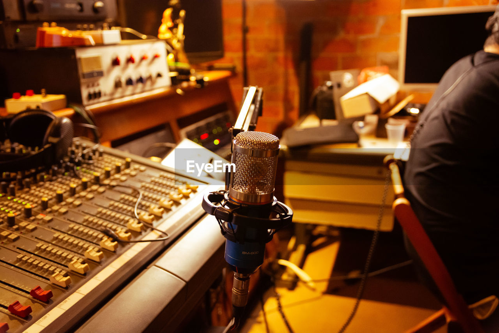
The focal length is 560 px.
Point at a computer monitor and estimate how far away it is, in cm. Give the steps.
Pixel: (438, 41)
Edges: (398, 73), (494, 5)
Apparent span = √((494 - 398)² + (73 - 5)²) = 118 px
True span ≈ 43.8 cm
Depth = focal length × true span / apparent span = 560 × 43.8 / 118 = 207.9 cm
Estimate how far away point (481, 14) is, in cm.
200.4
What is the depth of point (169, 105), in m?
1.849
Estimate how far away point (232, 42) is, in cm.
247.8
